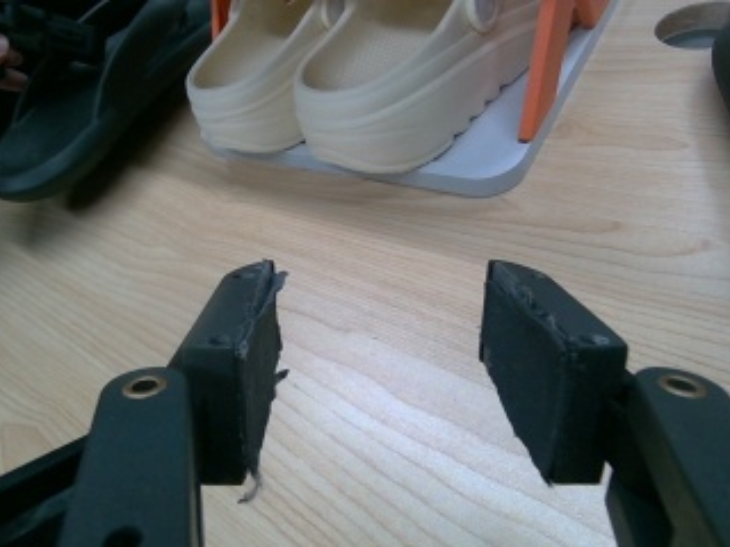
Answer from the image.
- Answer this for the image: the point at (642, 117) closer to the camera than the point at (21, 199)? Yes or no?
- Yes.
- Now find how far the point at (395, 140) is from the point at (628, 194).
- About 0.111 m apart.
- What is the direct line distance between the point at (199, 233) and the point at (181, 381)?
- Just about 0.251 m.
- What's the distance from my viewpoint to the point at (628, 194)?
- 0.232 m.
